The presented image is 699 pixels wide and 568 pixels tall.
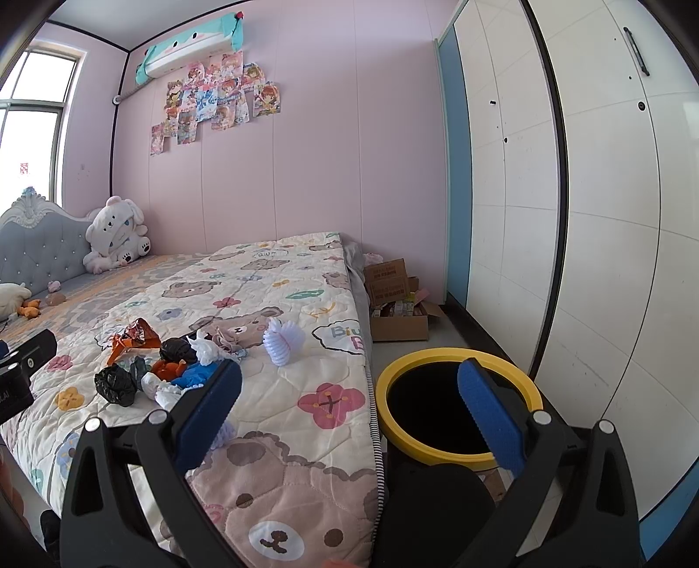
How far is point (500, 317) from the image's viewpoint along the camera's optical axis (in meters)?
1.101

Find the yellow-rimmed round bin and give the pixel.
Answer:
[458,406]

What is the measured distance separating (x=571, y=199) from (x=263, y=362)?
0.925 metres

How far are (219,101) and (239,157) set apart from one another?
54.9 cm

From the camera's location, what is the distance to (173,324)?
555mm

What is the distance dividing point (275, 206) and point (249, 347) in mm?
1505

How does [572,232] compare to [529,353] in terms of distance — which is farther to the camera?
[529,353]

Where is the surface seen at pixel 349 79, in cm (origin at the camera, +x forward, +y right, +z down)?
(148.8, -1.2, -142.8)

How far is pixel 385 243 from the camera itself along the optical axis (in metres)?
1.835

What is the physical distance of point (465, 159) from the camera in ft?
4.472

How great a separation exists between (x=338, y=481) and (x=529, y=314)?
963mm

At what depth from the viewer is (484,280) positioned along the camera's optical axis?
4.139 feet

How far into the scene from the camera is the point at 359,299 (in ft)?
2.610

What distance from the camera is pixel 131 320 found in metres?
0.578

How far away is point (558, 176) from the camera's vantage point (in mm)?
623

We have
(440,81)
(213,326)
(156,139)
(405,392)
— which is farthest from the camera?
(156,139)

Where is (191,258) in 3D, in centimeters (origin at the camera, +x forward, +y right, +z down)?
(161.3, -109.8, -16.9)

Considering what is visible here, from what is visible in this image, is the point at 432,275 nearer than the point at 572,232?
No
